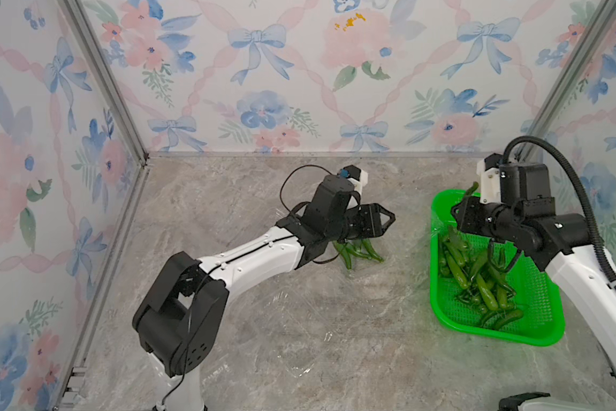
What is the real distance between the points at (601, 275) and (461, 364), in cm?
45.0
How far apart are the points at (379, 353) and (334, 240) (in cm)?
29.2
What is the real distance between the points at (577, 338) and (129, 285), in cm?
103.7
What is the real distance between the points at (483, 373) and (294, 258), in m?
0.519
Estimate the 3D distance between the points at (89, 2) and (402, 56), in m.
0.747
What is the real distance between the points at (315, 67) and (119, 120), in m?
0.569
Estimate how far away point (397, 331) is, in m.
0.892
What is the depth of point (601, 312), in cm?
46.8
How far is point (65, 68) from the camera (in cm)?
89.2
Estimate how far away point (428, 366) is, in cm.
84.7
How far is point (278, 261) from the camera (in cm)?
57.1
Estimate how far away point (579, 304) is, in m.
0.500
